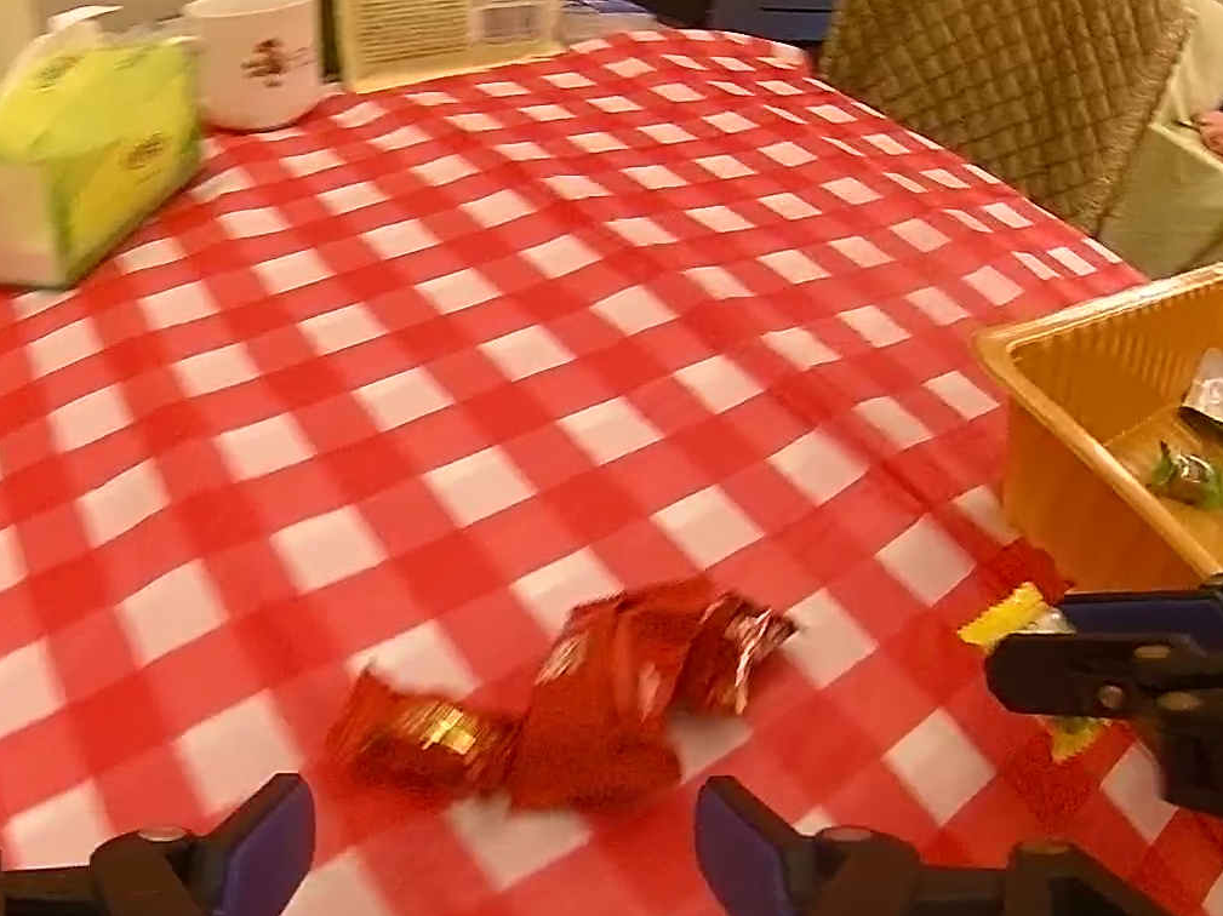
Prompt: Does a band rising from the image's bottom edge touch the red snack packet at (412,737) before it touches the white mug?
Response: yes

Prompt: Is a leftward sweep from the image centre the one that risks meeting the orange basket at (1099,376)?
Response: no

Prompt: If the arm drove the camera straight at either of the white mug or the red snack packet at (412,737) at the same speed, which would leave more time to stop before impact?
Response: the white mug

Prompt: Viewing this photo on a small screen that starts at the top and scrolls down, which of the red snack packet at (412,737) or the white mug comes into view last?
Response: the red snack packet

